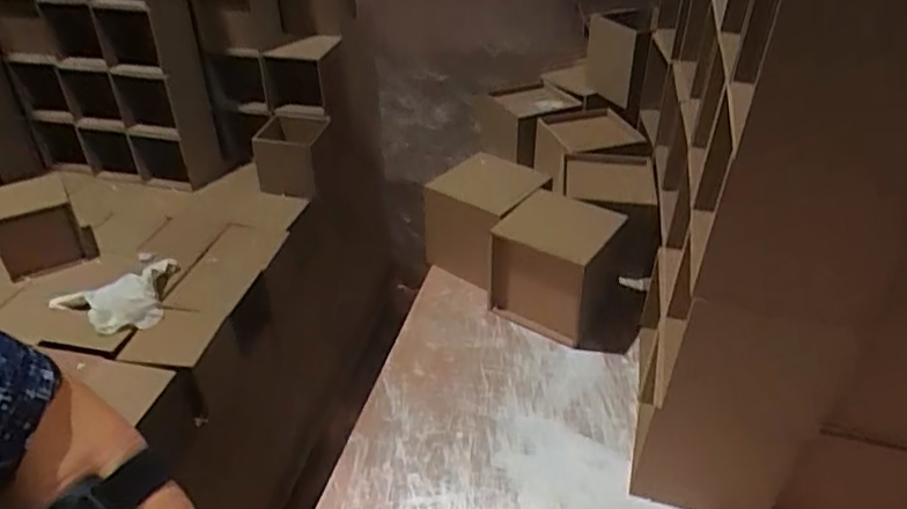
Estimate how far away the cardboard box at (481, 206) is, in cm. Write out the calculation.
Opposite edges: (505, 159), (440, 268)
Physical span ≈ 15.6 cm
Span in pixels = √((505 − 440)² + (268 − 159)²) = 127 px
Focal length ≈ 670 px
Depth = focal length × physical span / span in pixels = 670 × 15.6 / 127 = 82.3 cm
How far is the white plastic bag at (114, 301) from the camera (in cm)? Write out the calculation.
Opposite edges: (50, 308), (177, 261)
Physical span ≈ 20.1 cm
Span in pixels = √((177 − 50)² + (308 − 261)²) = 135 px
Depth = focal length × physical span / span in pixels = 670 × 20.1 / 135 = 99.8 cm
